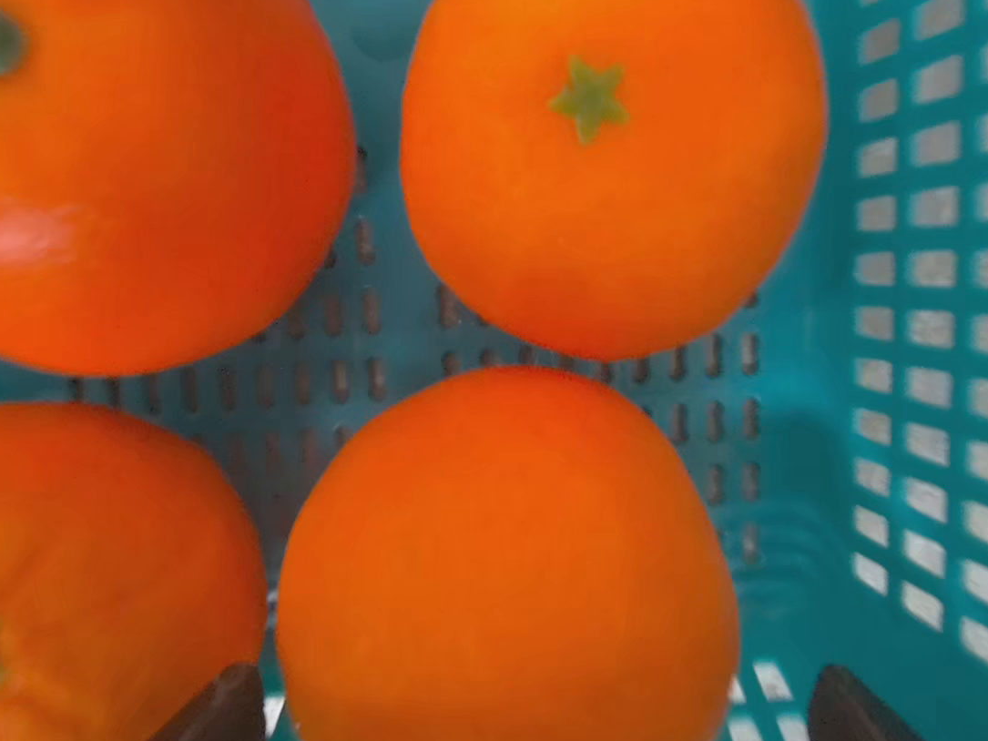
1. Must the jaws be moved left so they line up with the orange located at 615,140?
No.
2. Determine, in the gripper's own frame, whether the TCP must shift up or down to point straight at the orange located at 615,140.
Go up.
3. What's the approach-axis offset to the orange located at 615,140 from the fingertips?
1.2 inches in the pointing direction.
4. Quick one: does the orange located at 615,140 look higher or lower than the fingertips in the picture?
In the picture, the orange located at 615,140 appears higher than the fingertips.
